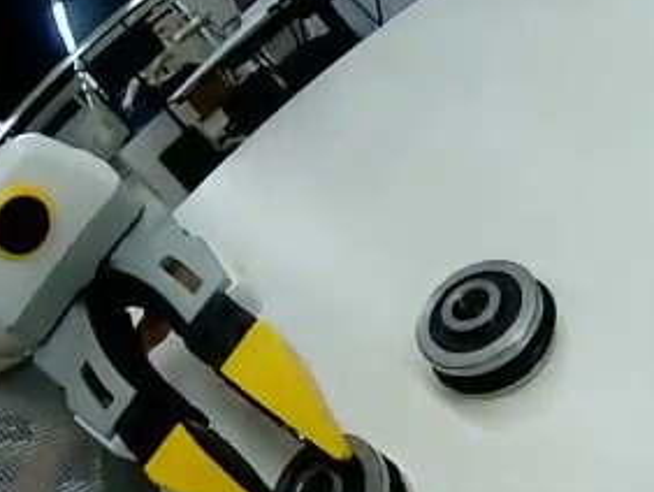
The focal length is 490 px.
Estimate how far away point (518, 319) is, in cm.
13.5
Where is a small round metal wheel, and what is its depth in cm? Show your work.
Pixel: (485, 330)
Edge pixels: (438, 378), (537, 280)
Size in the image = √((537 - 438)² + (378 - 280)²) = 139 px
Real size ≈ 4.2 cm
Depth = focal length · real size / size in the image = 490 · 4.2 / 139 = 14.8 cm
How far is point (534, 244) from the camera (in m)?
0.174
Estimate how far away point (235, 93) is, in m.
3.493
